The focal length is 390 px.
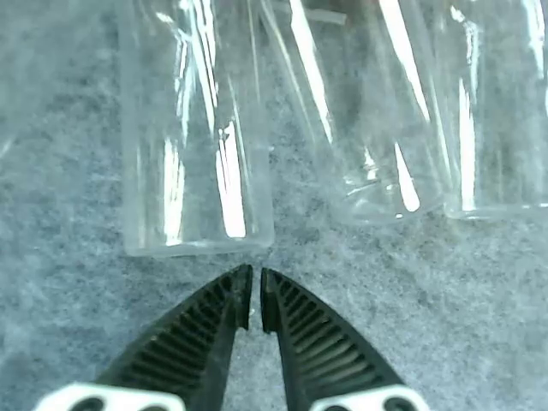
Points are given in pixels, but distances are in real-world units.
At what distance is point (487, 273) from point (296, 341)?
0.289 ft

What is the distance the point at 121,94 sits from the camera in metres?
0.128

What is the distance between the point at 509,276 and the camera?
0.144 metres

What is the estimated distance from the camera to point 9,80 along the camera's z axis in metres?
0.123

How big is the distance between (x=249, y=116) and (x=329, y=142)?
3.0 cm

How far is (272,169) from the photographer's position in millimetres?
134

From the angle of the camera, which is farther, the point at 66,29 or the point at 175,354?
the point at 66,29

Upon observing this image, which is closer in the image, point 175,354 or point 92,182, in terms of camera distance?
point 175,354

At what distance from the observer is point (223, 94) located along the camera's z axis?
134 millimetres

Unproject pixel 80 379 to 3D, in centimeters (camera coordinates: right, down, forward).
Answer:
(-6.2, 5.3, 11.9)

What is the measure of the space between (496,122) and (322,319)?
0.106 metres

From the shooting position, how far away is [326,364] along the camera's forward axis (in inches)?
3.40

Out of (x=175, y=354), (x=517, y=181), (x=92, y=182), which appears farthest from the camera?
(x=517, y=181)

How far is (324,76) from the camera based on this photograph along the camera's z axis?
14.0cm

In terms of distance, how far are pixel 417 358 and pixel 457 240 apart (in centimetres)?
4.5

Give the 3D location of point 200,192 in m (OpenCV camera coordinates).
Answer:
(-0.028, -0.005, 0.130)

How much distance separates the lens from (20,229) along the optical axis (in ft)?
0.393

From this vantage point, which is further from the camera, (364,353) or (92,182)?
(92,182)

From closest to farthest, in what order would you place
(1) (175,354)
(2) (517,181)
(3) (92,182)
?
(1) (175,354), (3) (92,182), (2) (517,181)

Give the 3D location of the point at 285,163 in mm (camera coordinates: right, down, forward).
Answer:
(1, -15, 135)

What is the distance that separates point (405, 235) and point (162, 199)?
0.281 ft

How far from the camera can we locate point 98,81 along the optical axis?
12.7 cm
